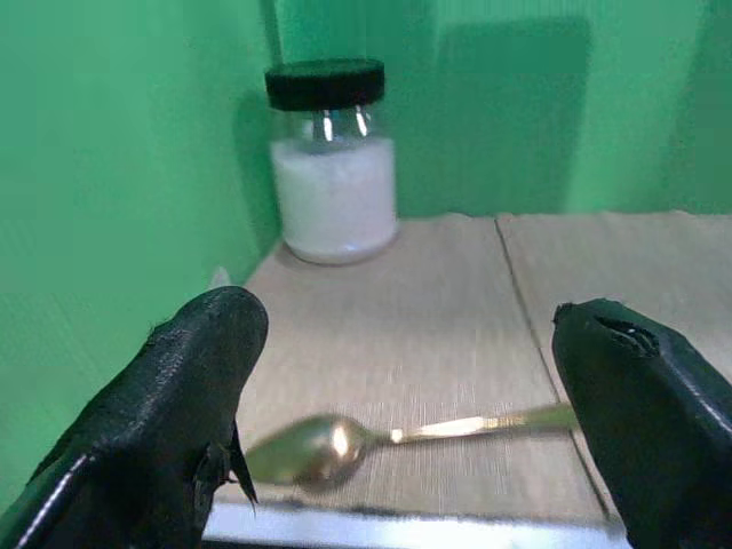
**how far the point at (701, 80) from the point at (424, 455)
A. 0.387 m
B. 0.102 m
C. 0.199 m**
A. 0.387 m

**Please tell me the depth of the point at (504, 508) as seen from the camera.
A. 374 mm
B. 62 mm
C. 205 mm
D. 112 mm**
C. 205 mm

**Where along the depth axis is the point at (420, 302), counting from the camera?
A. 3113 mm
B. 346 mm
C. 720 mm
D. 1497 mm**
B. 346 mm

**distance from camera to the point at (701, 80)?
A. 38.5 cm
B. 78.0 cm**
A. 38.5 cm

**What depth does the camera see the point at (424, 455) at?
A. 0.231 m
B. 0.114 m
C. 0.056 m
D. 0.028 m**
A. 0.231 m

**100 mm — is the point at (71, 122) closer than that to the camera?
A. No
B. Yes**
A. No

